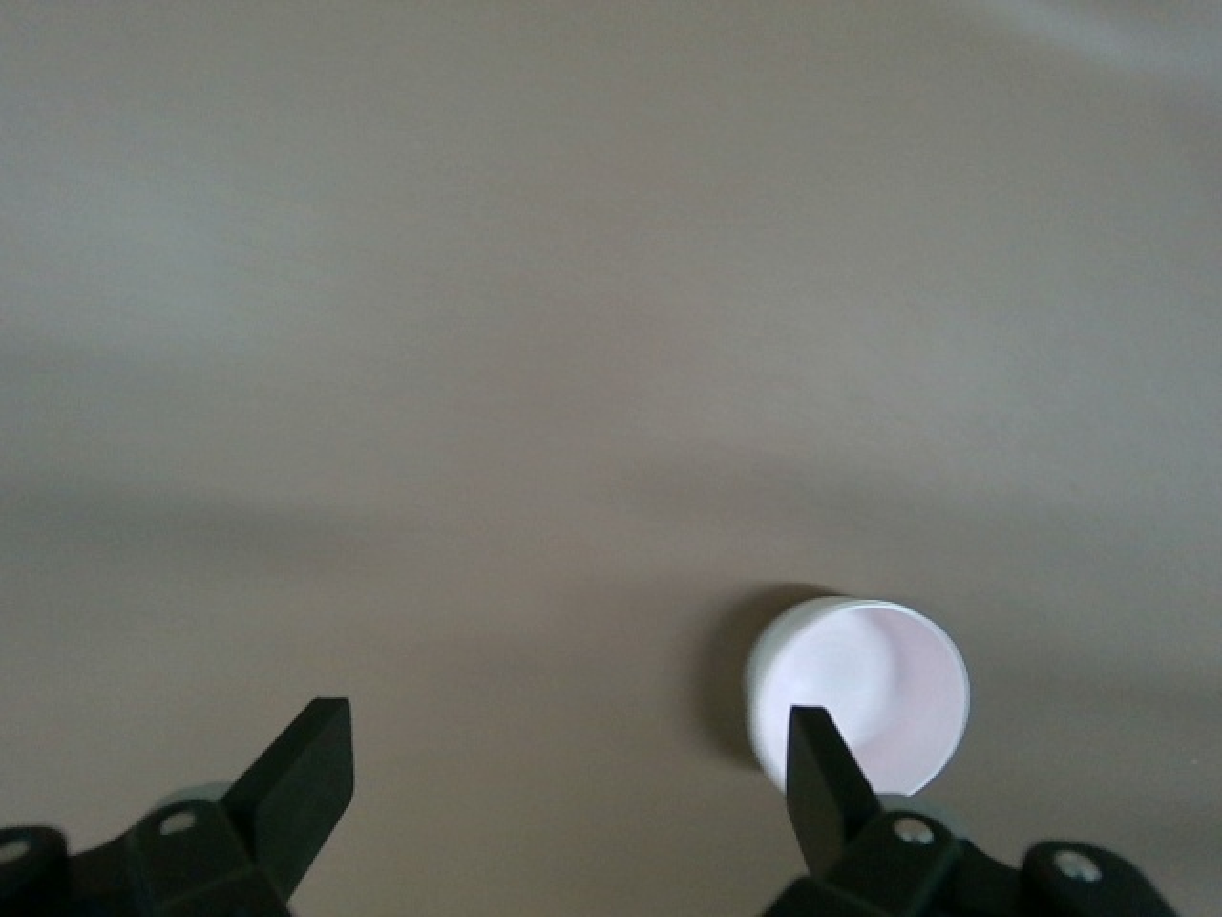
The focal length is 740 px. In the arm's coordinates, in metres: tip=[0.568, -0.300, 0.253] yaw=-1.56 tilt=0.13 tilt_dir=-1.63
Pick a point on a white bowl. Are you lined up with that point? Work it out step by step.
White bowl: at (871, 660)
Where the gripper would land: (543, 539)
Gap right in the picture ≈ 0.177 m
Gap up in the picture ≈ -0.069 m
Picture right, in the arm's axes = (cos(yaw), sin(yaw)) = (cos(-1.56), sin(-1.56)) = (0.011, -1.000)
Picture up, in the arm's axes = (-sin(yaw), cos(yaw)) = (1.000, 0.011)
Move = gap right * picture right + gap up * picture up = 0.177 * (0.011, -1.000) + (-0.069) * (1.000, 0.011) = (-0.067, -0.178) m
New position = tip + move = (0.568, -0.300) + (-0.067, -0.178) = (0.501, -0.478) m
Distance to move = sqrt((-0.067)^2 + (-0.178)^2) = 0.190 m
Lined up (within 0.02 m)? 0.190 >= 0.02, so no
